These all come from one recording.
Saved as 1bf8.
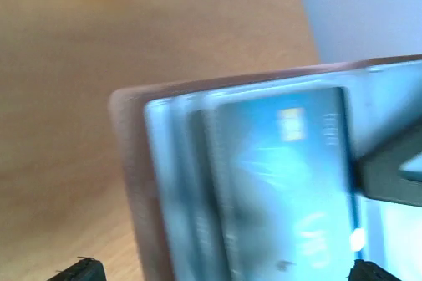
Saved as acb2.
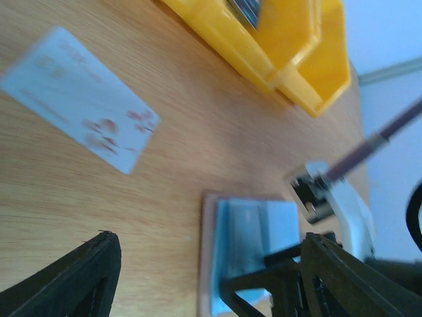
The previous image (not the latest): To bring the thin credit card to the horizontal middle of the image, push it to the left.
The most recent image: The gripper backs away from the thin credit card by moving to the right.
